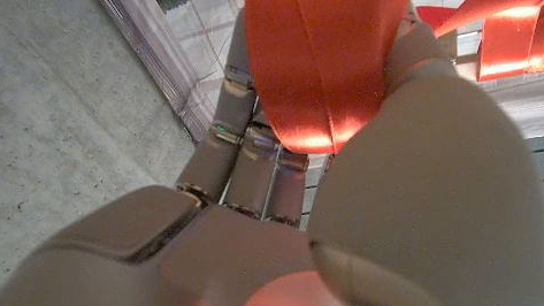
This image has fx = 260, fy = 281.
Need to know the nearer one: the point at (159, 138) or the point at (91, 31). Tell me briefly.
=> Going with the point at (91, 31).
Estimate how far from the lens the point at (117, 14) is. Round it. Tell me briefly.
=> I'd say 68 cm.
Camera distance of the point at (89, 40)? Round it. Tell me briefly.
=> It's roughly 67 cm from the lens.
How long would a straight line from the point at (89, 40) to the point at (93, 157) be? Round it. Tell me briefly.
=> That's roughly 26 cm.
